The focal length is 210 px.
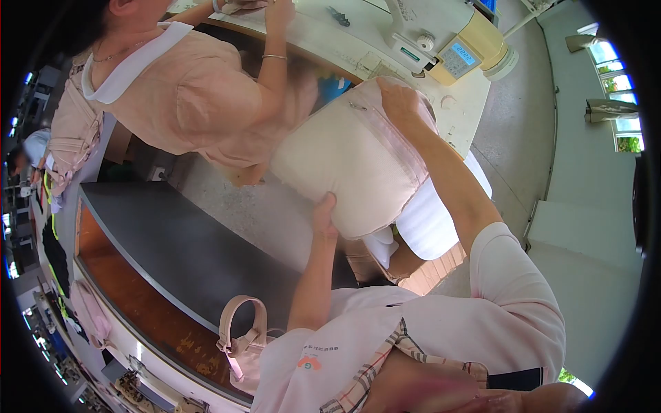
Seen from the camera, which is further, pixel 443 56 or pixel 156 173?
pixel 156 173

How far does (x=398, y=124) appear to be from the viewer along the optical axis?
1.171 feet

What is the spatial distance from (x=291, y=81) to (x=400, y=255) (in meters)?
0.921

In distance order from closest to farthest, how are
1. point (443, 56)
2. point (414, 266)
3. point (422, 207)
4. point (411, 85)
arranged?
point (443, 56) < point (411, 85) < point (422, 207) < point (414, 266)

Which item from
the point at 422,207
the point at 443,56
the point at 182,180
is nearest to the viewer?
the point at 443,56

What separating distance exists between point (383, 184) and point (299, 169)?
16.4 cm

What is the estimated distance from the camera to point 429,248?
614 millimetres

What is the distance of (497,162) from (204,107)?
6.039ft

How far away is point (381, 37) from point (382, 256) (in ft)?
2.691

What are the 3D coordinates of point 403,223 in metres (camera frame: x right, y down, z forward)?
(0.228, 0.055, 0.597)

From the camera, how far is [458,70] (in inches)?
13.37

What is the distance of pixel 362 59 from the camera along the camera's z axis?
0.431 meters

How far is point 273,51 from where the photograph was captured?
14.79 inches

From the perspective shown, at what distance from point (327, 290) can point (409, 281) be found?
1.976 feet

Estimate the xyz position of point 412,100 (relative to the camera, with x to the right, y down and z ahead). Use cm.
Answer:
(16.5, -20.0, 34.6)

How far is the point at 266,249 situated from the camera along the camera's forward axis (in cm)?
125.7

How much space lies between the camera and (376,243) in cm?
90.6

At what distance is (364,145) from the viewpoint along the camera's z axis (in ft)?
1.343

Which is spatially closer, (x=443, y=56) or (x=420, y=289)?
(x=443, y=56)

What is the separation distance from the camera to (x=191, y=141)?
30.1 cm

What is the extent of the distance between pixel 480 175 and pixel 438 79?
364 mm

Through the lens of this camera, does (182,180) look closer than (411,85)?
No

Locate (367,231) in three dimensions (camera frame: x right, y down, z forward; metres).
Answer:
(0.083, 0.055, 0.426)
